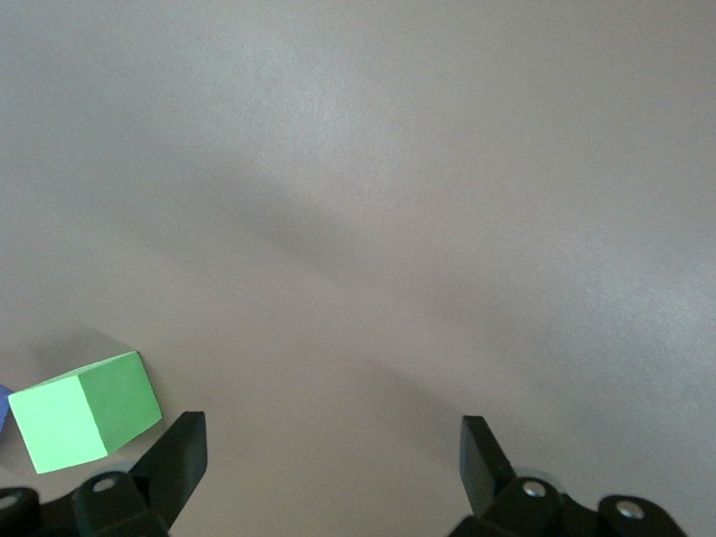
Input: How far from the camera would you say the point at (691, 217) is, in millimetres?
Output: 269 mm
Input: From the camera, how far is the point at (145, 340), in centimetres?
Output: 33.9 cm
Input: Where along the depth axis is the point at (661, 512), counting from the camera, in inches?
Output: 3.8 in
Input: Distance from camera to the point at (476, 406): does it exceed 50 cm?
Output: no
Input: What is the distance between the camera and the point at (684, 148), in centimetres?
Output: 26.4 cm
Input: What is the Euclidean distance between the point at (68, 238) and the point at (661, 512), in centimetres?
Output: 38.9 cm
